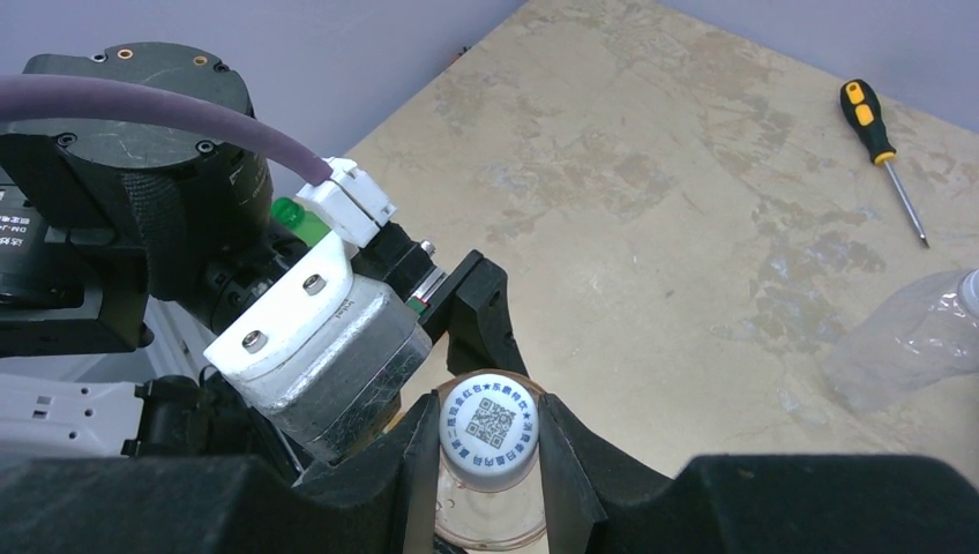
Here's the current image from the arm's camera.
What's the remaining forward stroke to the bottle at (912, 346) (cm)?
11.0 centimetres
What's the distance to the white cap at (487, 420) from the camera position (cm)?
13.5 centimetres
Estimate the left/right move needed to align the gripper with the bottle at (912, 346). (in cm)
25.6 centimetres to the right
